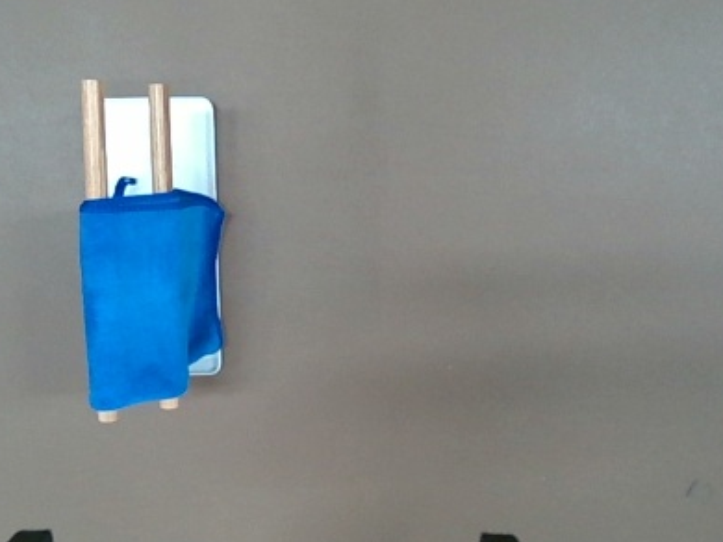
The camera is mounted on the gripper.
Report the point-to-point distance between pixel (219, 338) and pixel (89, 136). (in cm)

21.7 cm.

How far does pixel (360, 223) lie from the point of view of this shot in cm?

64.3 cm.

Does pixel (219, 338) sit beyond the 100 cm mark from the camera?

No.

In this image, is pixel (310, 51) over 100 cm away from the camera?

No.

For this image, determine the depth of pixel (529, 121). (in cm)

65.0 cm.

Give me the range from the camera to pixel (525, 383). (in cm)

67.4 cm.

